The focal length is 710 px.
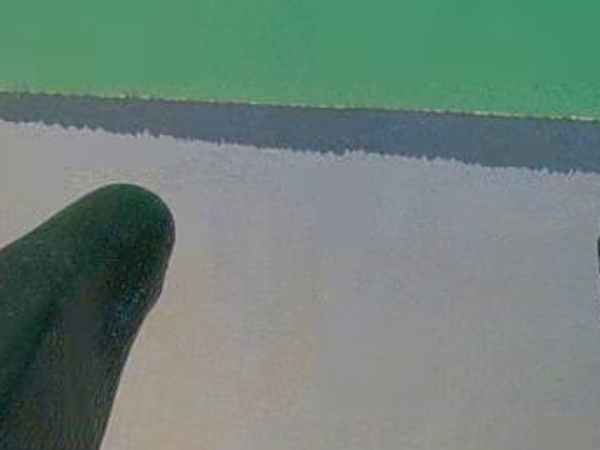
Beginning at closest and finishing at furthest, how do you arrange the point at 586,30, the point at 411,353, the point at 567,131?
the point at 586,30, the point at 567,131, the point at 411,353

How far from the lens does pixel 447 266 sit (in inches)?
11.90

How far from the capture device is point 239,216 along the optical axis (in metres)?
0.28

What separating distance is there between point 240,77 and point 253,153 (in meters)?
0.04

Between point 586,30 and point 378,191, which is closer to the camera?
point 586,30

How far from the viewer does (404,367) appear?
0.36 m

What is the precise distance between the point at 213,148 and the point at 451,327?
0.15 m

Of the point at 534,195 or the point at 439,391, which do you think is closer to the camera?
the point at 534,195

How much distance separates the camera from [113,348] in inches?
3.42

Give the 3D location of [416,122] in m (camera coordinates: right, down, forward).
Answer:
(0.042, -0.037, 0.252)

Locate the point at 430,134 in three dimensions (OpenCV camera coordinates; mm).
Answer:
(48, -33, 255)

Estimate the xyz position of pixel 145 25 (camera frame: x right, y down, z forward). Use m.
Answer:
(-0.050, -0.064, 0.224)

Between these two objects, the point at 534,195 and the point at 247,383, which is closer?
the point at 534,195

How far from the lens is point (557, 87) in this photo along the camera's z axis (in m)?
0.23

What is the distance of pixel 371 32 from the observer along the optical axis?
0.711ft

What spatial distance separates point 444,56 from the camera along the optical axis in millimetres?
224

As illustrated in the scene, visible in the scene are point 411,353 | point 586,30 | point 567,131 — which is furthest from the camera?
point 411,353

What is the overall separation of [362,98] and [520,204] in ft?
0.28

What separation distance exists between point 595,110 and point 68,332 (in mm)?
216

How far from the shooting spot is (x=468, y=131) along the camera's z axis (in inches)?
10.03

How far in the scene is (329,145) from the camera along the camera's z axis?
0.849 ft

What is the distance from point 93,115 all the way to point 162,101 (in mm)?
27
